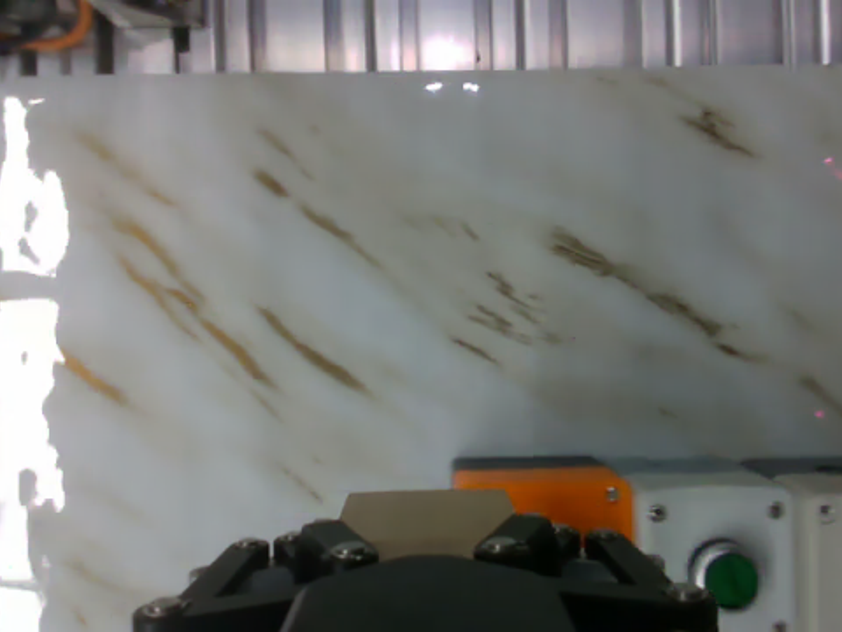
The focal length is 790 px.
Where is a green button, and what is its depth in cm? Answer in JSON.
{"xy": [734, 576], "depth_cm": 33.3}
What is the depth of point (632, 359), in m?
0.42
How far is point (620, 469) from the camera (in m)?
0.40
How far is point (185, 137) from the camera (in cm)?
41.4
